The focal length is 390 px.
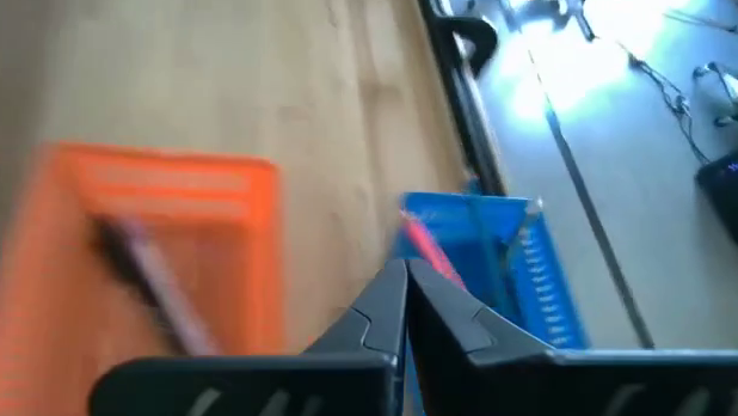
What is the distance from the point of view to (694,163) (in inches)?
87.09

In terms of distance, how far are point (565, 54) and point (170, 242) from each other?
2.65 m

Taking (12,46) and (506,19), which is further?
(506,19)

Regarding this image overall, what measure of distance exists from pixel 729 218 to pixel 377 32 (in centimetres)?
250.8

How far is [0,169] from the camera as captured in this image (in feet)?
0.75

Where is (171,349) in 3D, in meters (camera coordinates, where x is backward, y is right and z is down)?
(-0.214, -0.110, 0.079)

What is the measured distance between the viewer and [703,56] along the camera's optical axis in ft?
9.97

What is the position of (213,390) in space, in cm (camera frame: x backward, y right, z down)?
(-3.5, -1.4, 1.7)

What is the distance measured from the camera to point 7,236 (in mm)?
215

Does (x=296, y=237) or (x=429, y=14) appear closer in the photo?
(x=296, y=237)

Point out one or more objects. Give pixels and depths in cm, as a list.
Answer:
- orange bin (164, 244): 23.8 cm
- blue bin (497, 273): 28.1 cm

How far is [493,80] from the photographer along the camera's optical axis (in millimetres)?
1944

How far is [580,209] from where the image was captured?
5.533 feet

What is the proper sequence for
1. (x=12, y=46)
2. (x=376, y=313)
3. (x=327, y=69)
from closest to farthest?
(x=376, y=313), (x=12, y=46), (x=327, y=69)

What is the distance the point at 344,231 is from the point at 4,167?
21.1 cm

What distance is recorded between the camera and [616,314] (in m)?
1.47

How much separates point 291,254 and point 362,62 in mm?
216

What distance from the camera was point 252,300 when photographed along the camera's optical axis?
239mm
